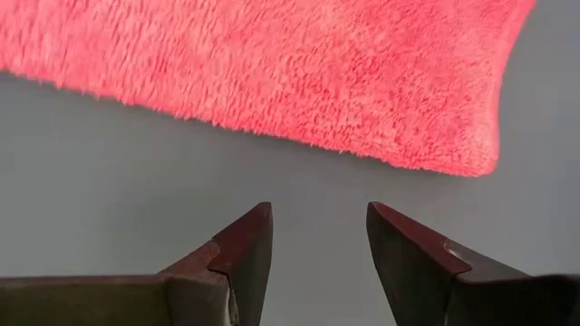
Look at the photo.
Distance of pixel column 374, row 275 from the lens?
About 0.165 meters.
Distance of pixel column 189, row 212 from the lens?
About 0.141 meters.
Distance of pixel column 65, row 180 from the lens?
About 0.128 meters.
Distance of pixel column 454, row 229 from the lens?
About 0.172 meters.
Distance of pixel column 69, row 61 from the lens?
About 0.121 meters.
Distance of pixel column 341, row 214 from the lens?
About 0.157 meters.
